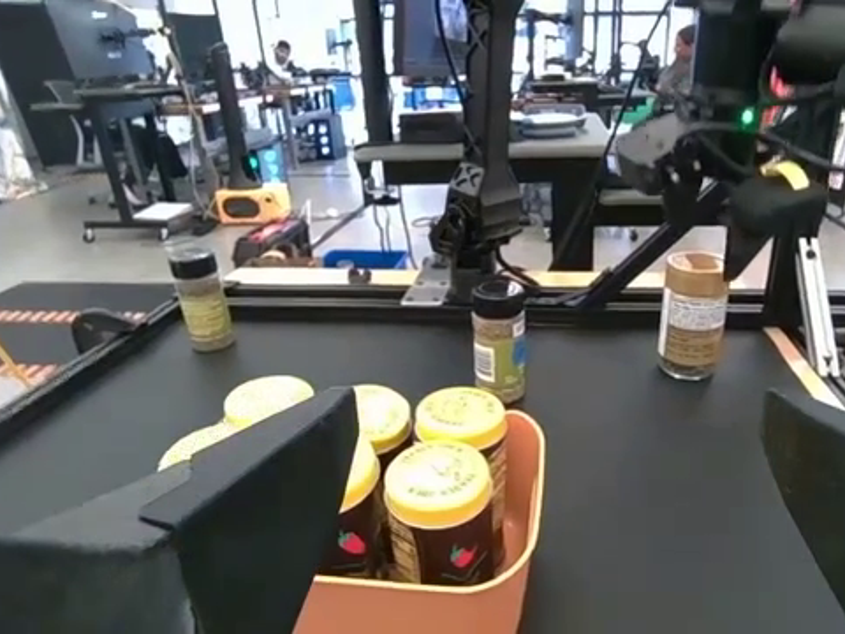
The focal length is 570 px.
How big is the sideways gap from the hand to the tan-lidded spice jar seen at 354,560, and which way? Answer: left by 85 millimetres
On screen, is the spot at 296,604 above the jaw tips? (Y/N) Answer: N
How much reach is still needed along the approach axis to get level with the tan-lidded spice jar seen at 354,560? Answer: 121 millimetres
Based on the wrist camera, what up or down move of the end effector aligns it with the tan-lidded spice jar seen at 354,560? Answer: down by 145 millimetres
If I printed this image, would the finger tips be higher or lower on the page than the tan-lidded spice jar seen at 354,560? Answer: higher
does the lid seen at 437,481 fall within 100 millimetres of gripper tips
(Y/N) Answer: N
